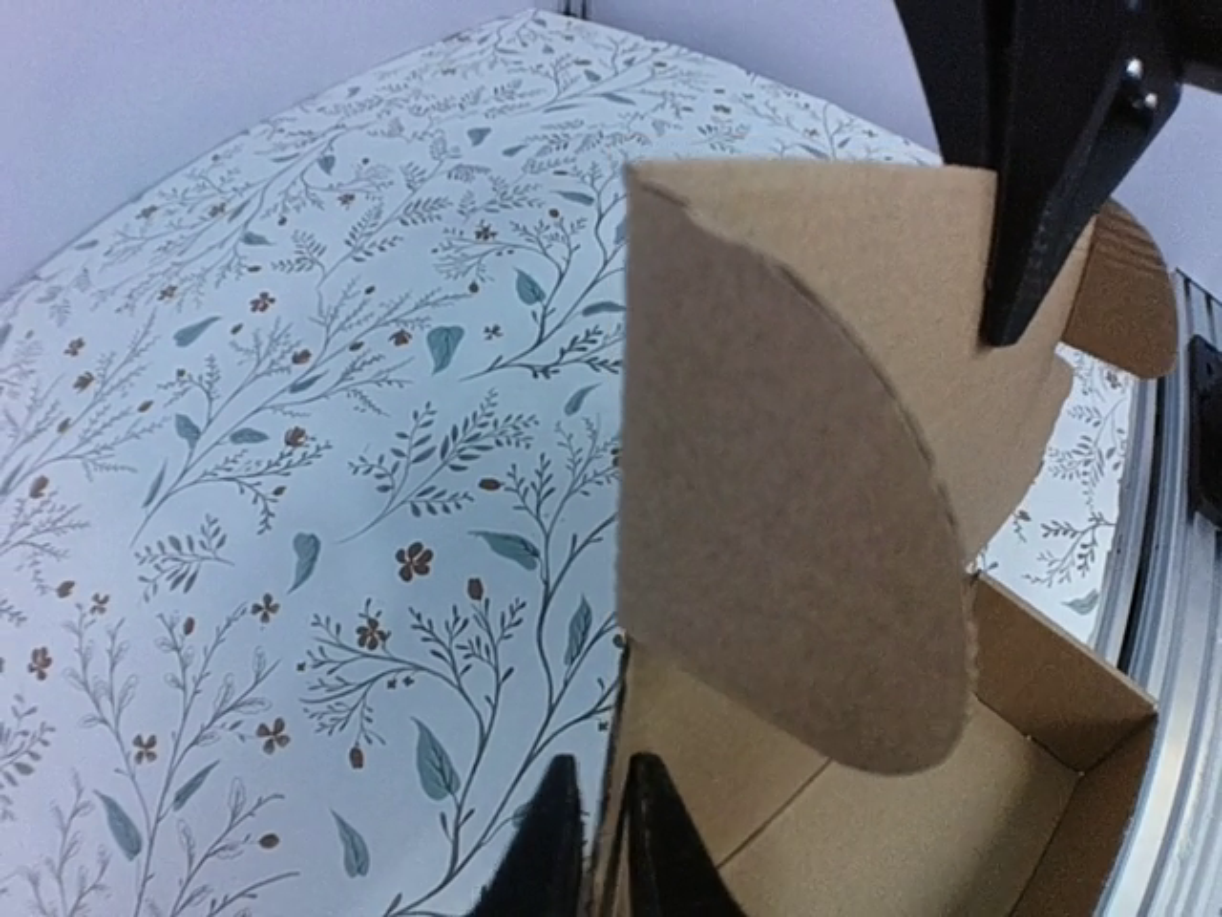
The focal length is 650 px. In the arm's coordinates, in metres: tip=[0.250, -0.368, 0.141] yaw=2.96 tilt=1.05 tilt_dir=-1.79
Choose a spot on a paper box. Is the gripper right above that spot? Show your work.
Paper box: pixel (791, 428)
Spot straight below the gripper: (580, 821)
Error right in the picture ≈ 0.011 m
Error up in the picture ≈ 0.021 m
Picture right, in the arm's axes = (cos(yaw), sin(yaw)) = (cos(2.96), sin(2.96)) = (-0.984, 0.181)
Picture up, in the arm's axes = (-sin(yaw), cos(yaw)) = (-0.181, -0.984)
Move = error right × picture right + error up × picture up = 0.011 × (-0.984, 0.181) + 0.021 × (-0.181, -0.984) = (-0.015, -0.019) m
New position = tip + move = (0.250, -0.368) + (-0.015, -0.019) = (0.235, -0.387) m
Distance to move = √((-0.015)² + (-0.019)²) = 0.024 m
Lined up (within 0.02 m)? 0.024 ≥ 0.02, so no
